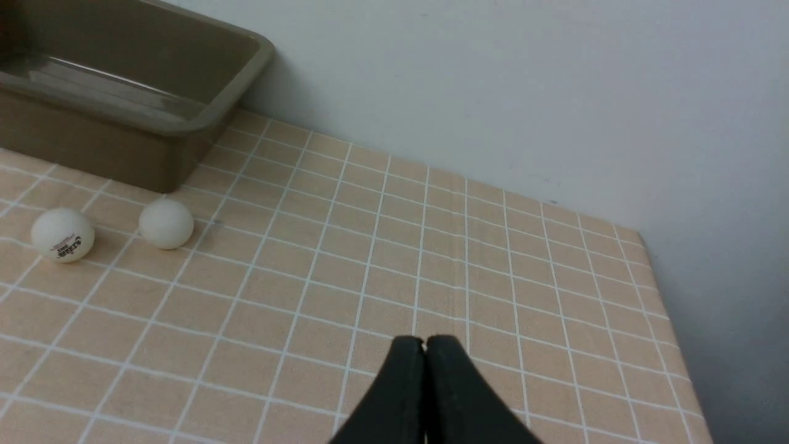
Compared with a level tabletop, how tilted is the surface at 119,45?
87°
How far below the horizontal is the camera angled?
37°
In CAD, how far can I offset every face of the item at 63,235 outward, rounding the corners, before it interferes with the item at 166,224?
0.033 m
